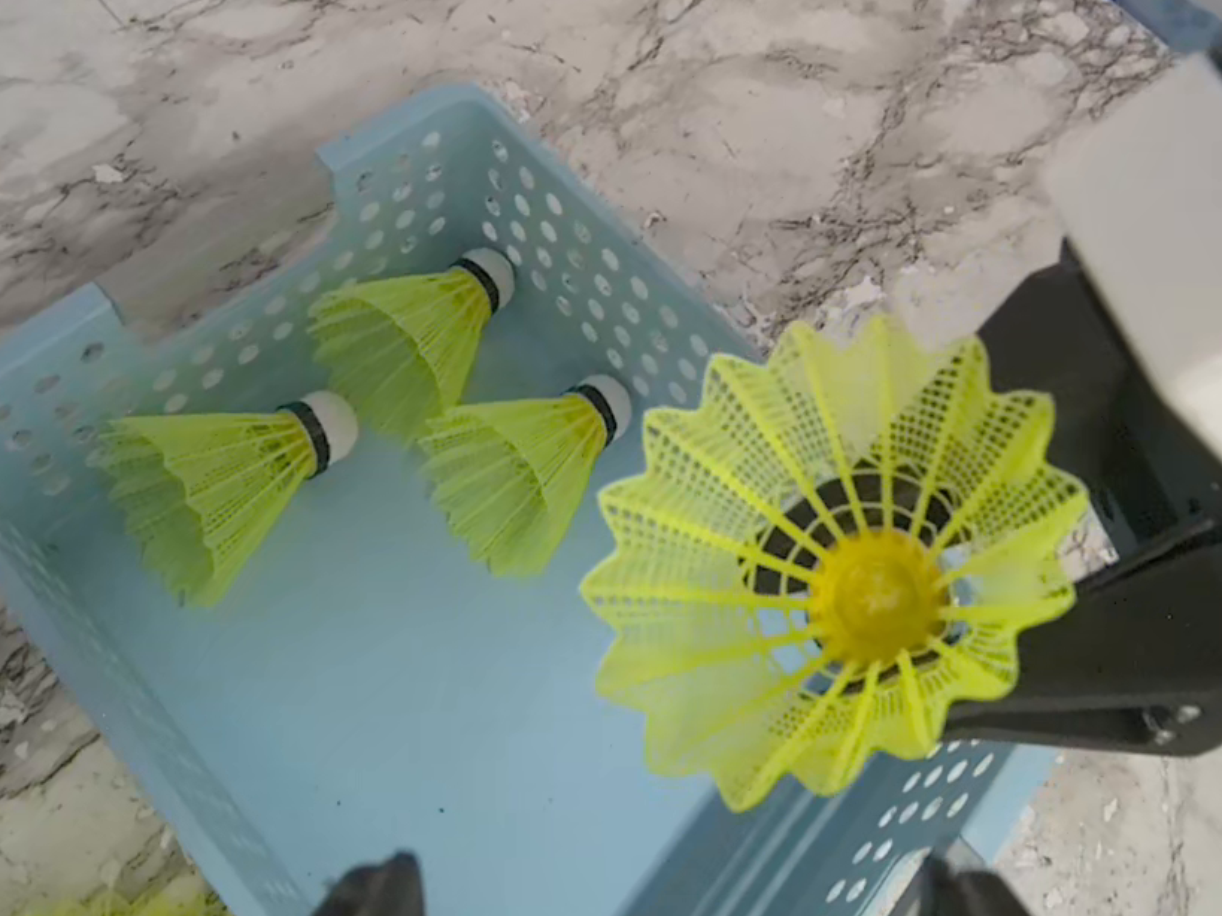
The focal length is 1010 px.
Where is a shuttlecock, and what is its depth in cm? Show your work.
Location: (505, 454)
Edge pixels: (519, 400), (553, 554)
Span in the image = sqrt((553 - 519)^2 + (554 - 400)^2) = 158 px
Real span: about 5.2 cm
Depth = focal length * real span / span in the image = 1010 * 5.2 / 158 = 33.2 cm
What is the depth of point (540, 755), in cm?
34.8
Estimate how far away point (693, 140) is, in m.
0.497
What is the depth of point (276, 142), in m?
0.448
